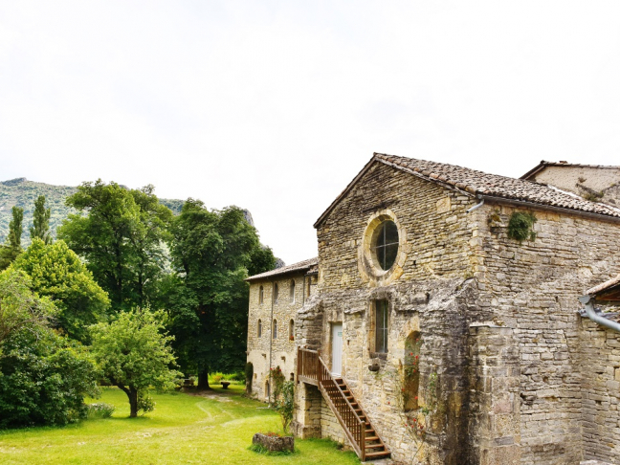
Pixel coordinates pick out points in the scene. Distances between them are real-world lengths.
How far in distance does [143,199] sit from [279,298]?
1549 cm

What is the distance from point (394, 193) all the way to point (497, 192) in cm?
340

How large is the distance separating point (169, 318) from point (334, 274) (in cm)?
2016

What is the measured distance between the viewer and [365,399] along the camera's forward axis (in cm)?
1360

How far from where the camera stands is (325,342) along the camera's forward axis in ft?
51.9

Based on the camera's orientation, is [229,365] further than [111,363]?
Yes

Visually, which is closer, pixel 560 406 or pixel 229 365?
pixel 560 406

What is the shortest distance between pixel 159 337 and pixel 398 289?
13065mm

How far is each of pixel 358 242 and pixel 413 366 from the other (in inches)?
174

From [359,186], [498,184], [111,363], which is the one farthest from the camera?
[111,363]

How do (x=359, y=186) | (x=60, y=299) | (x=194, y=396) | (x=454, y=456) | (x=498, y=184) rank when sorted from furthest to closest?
1. (x=194, y=396)
2. (x=60, y=299)
3. (x=359, y=186)
4. (x=498, y=184)
5. (x=454, y=456)

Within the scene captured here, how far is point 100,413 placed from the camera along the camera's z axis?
20259 mm

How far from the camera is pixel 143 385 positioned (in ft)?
66.9

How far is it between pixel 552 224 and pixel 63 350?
16875mm

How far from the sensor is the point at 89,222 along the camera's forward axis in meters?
31.9

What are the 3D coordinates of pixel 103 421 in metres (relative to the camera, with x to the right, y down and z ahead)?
(-7.94, 7.28, 18.76)

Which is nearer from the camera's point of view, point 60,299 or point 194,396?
point 60,299

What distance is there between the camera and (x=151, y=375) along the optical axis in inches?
799

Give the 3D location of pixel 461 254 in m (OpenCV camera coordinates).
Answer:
(3.52, 0.50, 11.12)

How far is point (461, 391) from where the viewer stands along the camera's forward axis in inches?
405

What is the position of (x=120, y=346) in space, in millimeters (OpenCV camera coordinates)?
(-8001, 4822, 20509)

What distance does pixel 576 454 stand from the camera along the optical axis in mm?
11061

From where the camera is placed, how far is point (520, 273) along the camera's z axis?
11152mm
